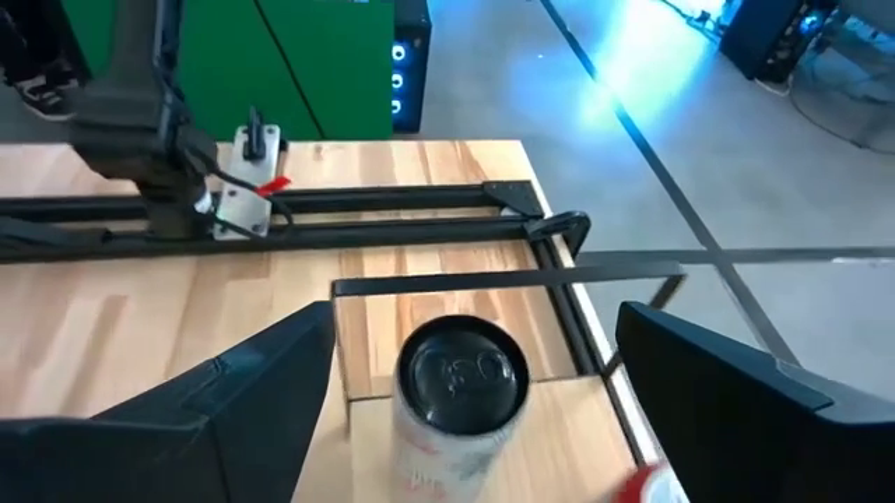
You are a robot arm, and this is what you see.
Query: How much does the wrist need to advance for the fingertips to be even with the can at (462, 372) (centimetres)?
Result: About 6.0 centimetres.
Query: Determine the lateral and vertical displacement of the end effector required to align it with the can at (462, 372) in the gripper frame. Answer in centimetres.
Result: Left by 0.4 centimetres; down by 5.8 centimetres.
